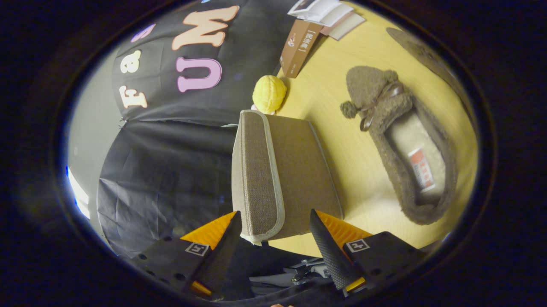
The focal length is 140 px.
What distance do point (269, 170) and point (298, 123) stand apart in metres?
0.166

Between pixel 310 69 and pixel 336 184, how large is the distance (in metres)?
0.381

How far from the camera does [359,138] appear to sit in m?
0.209

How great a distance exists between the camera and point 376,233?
0.497ft

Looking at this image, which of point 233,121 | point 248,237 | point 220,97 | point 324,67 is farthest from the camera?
point 233,121

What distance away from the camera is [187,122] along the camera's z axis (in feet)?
3.298

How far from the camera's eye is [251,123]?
0.826ft

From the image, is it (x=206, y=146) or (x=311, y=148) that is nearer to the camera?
(x=311, y=148)

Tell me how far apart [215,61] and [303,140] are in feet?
2.724

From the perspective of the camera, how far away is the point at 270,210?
17.0 centimetres

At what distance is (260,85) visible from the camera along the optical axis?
46.2 centimetres

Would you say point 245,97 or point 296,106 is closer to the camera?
point 296,106

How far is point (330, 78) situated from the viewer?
26.3 centimetres

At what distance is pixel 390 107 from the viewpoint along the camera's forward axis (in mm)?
78

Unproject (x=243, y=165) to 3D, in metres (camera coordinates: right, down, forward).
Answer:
(-0.047, 0.011, 0.195)

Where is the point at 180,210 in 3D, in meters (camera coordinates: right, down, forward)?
(-0.548, 0.334, 0.606)

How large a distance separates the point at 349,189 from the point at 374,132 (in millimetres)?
147

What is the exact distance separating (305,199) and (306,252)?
279 mm

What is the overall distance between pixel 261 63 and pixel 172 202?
1.095 meters

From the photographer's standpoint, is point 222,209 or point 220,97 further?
point 220,97

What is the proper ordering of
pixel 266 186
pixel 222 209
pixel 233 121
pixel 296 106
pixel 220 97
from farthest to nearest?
pixel 233 121, pixel 220 97, pixel 222 209, pixel 296 106, pixel 266 186

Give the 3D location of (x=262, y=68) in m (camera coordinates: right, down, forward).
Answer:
(-0.093, -0.657, 0.706)

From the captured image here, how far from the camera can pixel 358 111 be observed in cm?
12.4
